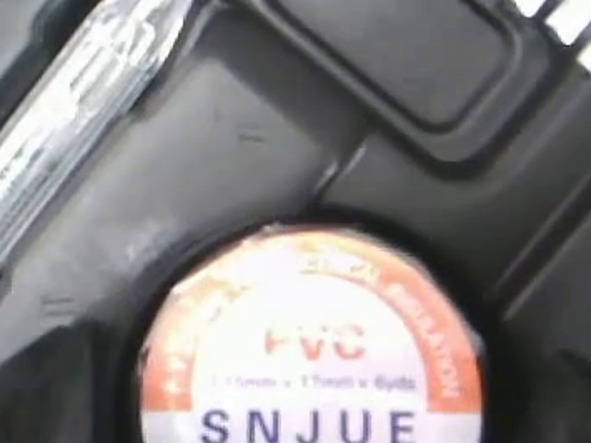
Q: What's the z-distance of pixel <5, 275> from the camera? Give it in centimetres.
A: 12.5
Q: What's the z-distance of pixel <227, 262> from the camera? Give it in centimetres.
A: 11.5
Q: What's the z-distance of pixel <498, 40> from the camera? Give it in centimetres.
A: 13.1
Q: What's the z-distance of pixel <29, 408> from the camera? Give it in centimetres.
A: 9.6
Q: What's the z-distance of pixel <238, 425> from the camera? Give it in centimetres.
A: 11.5
